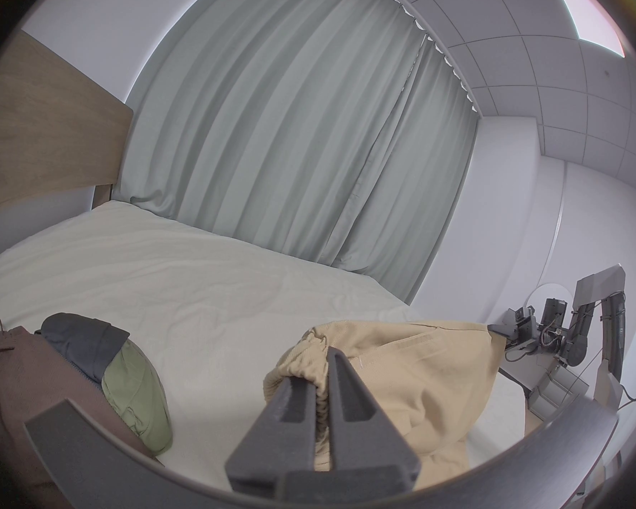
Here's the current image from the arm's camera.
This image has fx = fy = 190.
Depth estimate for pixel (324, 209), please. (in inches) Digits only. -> 50.0
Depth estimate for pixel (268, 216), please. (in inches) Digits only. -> 43.6
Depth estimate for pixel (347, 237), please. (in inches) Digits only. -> 58.5
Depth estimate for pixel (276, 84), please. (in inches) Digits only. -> 30.9
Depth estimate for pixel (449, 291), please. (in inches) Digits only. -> 70.1
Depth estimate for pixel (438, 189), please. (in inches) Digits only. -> 65.0
